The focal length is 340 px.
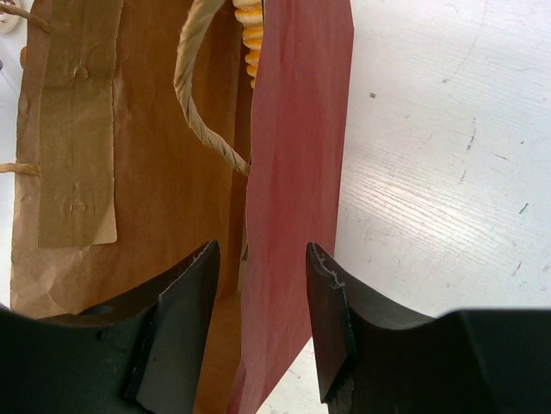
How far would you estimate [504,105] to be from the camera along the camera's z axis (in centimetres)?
33.4

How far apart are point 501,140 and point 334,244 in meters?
0.198

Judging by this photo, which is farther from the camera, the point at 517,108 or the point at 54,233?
the point at 517,108

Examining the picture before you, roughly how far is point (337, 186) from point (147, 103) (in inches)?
7.94

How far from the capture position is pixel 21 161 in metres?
0.164

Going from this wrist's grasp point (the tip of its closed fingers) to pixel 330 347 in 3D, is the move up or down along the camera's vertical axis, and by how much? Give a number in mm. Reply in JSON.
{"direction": "down", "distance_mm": 18}

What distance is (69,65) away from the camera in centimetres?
18.0

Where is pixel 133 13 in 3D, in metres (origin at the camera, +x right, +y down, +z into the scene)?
(-0.092, -0.128, 0.215)

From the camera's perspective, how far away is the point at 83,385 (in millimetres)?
51

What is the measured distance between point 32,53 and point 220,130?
0.180 meters

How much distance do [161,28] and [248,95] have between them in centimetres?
14.7

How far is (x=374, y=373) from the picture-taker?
0.056 m

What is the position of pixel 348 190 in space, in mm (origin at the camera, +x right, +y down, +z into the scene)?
(81, -25, 377)

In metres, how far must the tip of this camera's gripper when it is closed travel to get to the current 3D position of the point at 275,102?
0.066

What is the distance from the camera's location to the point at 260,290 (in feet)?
0.505

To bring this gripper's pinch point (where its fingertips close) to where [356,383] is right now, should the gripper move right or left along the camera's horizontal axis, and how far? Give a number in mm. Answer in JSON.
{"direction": "right", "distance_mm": 22}

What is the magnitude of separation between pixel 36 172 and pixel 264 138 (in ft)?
0.393

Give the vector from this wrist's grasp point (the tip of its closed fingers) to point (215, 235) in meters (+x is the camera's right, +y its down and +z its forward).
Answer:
(-0.053, 0.006, 0.185)

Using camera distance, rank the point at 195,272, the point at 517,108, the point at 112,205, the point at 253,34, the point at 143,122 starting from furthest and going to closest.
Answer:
1. the point at 517,108
2. the point at 253,34
3. the point at 143,122
4. the point at 112,205
5. the point at 195,272

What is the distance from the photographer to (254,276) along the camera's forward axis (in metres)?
0.144

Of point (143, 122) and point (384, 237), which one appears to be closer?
point (143, 122)

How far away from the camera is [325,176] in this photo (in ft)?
0.932

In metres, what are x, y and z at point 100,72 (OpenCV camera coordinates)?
(-0.103, -0.082, 0.196)

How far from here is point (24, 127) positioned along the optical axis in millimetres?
165

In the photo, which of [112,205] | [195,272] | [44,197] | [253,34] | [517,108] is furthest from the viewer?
[517,108]

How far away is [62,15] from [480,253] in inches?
15.24

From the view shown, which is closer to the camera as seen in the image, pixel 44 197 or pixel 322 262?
pixel 322 262
